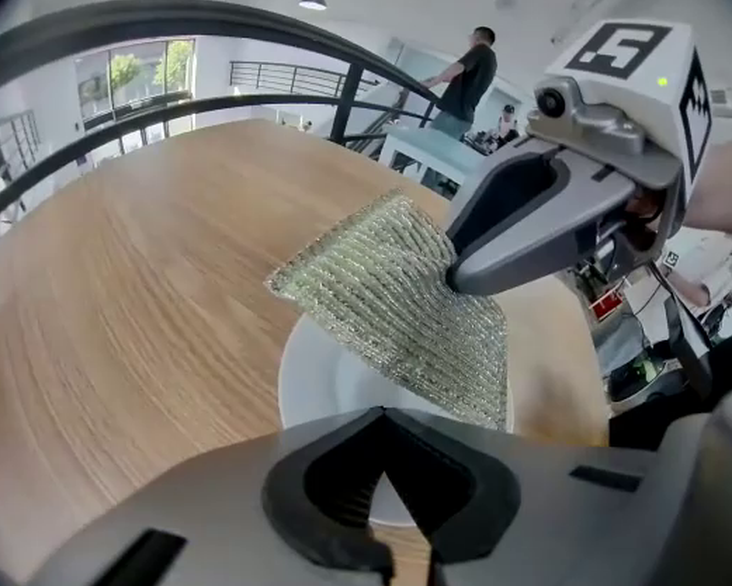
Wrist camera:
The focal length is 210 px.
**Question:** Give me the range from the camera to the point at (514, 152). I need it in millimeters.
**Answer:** The point at (514, 152) sits about 121 mm away.

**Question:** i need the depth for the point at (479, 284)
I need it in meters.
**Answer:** About 0.11 m.

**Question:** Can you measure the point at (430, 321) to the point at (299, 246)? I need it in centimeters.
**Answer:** Best guess: 13 cm.

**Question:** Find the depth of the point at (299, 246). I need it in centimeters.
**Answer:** I'd say 18 cm.

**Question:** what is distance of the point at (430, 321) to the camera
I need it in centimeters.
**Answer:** About 11 cm.

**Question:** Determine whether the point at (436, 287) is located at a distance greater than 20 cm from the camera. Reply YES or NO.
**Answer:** NO.

